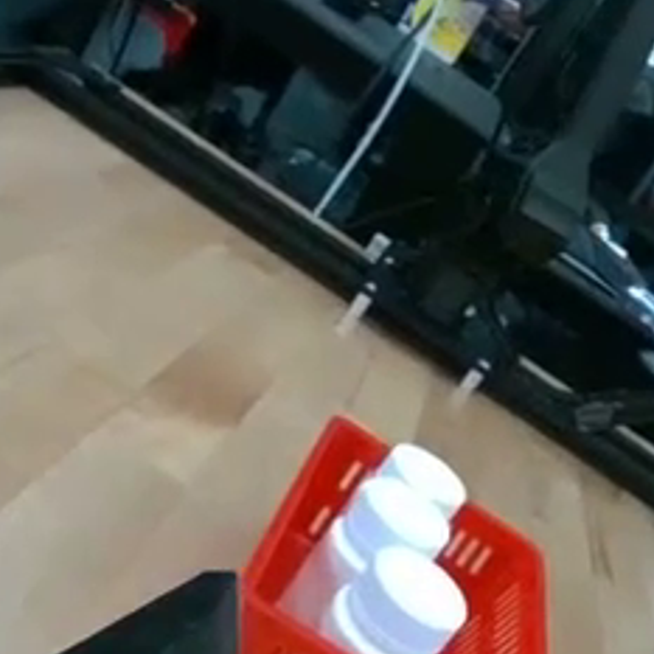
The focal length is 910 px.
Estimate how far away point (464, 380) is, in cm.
75.5
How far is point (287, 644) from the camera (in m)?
0.284
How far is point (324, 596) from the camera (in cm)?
32.5
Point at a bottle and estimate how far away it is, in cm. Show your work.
Position in the image: (394, 624)
Edges: (355, 582), (445, 644)
Size in the image = sqrt((445 - 355)**2 + (644 - 582)**2) = 109 px
True size ~ 3.6 cm
Depth = focal length * true size / size in the image = 910 * 3.6 / 109 = 30.1 cm
